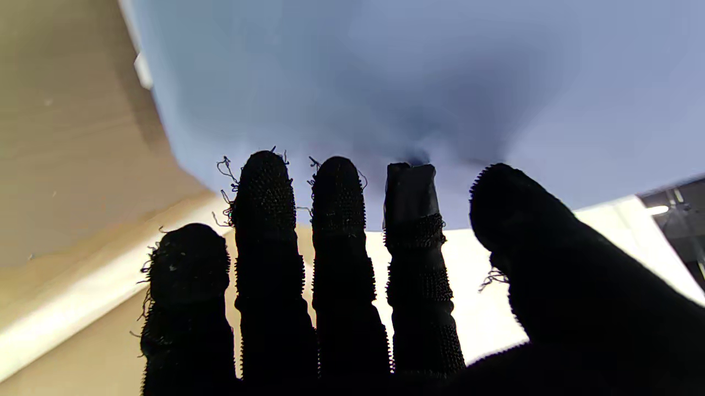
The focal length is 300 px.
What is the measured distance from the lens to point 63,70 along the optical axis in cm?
13.0

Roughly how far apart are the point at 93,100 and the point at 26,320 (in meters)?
0.404

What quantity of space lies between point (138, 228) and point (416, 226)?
42.3 cm

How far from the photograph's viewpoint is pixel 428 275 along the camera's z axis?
0.107 meters

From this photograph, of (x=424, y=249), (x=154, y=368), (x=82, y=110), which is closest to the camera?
(x=154, y=368)

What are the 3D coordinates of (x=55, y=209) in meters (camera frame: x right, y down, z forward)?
(-0.234, 0.010, 0.238)

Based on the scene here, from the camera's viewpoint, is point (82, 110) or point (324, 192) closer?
point (324, 192)

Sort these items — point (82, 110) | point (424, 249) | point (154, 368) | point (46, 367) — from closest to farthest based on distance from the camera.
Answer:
point (154, 368) < point (424, 249) < point (82, 110) < point (46, 367)

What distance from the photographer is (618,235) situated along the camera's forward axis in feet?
2.594

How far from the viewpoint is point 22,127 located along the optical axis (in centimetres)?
14.7

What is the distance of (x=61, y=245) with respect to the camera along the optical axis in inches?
12.38

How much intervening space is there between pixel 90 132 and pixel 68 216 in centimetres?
14.0

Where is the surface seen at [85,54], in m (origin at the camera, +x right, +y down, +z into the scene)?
(-0.114, -0.062, 0.129)

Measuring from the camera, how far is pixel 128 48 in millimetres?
137

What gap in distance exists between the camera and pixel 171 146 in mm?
237

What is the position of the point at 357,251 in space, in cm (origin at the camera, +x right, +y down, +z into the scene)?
(0.4, 1.9, 10.5)

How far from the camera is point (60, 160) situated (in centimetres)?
18.5

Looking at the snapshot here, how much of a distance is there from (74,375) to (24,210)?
29.7 centimetres

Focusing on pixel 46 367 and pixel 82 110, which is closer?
pixel 82 110

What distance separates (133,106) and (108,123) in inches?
0.74

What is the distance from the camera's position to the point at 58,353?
1.256 feet

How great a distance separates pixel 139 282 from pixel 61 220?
19.3 cm
